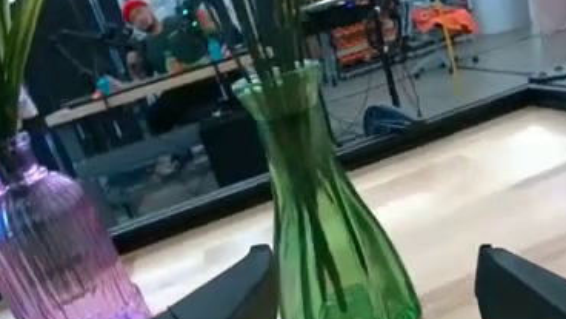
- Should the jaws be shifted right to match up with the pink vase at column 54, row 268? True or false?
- False.
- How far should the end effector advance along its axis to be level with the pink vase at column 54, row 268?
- 13 centimeters.
